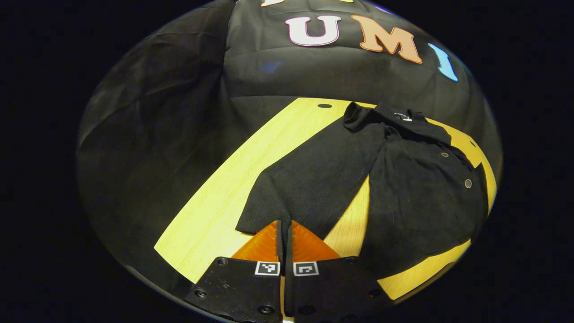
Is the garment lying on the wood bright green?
No, it's black.
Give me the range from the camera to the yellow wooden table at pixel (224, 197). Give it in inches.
6.7 inches
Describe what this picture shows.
A fisheye view of a gripper with orange fingertips over a black garment on a light wooden surface, with colourful letters on dark fabric behind it.
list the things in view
Gripper fingers, square markers, black garment, wooden surface, dark fabric, colourful letters
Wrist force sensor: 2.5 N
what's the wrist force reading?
2.5 N
